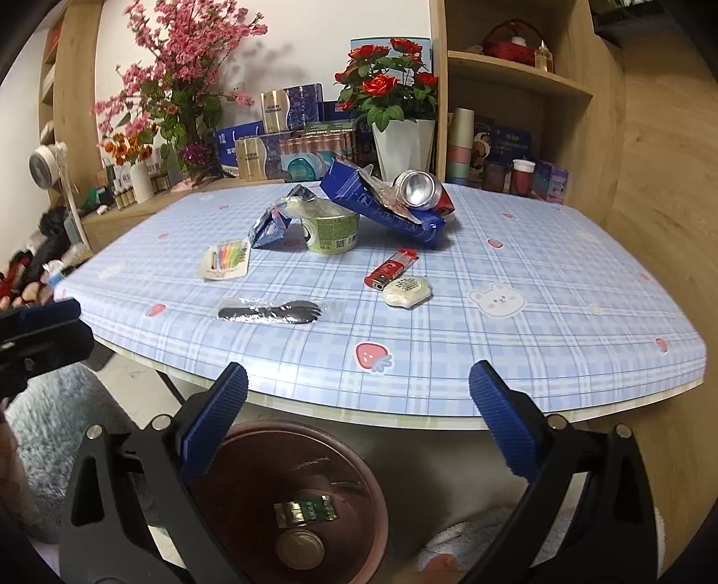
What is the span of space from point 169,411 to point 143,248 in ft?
1.732

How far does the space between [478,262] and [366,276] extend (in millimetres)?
149

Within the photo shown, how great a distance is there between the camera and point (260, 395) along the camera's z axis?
0.201m

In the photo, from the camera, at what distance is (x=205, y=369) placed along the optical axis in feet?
0.703

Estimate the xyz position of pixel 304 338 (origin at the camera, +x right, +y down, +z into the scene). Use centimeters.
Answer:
(-4.7, 4.3, 23.1)

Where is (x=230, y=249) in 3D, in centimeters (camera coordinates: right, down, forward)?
(-18.8, -5.7, 37.0)

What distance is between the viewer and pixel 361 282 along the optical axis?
297 mm

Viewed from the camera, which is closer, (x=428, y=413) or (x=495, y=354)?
(x=428, y=413)

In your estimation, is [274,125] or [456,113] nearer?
[456,113]

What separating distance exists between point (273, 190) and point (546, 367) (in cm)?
66.7

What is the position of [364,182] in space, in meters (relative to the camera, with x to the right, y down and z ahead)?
(0.005, -0.112, 0.279)

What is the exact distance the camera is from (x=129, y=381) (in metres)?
0.704

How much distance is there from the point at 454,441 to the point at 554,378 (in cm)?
53.5

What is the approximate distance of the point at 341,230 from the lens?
331 millimetres

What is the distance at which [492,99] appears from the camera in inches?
28.20

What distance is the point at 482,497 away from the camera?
0.463 m

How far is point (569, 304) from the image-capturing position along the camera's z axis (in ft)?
0.822

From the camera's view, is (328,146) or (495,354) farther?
(328,146)

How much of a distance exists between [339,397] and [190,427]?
14.1 cm

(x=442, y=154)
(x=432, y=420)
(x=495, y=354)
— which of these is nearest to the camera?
(x=432, y=420)

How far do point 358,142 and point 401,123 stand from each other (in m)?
0.189

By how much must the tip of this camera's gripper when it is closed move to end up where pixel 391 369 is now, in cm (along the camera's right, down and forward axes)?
(2.3, 2.6, 7.4)

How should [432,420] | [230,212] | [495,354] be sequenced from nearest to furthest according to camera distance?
[432,420] < [495,354] < [230,212]

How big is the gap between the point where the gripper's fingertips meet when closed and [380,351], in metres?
0.089

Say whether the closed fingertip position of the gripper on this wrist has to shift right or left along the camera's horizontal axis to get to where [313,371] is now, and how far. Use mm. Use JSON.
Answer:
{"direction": "left", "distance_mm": 37}

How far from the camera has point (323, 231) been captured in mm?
328

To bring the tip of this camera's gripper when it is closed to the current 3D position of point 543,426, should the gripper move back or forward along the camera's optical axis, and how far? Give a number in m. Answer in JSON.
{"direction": "back", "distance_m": 0.067}
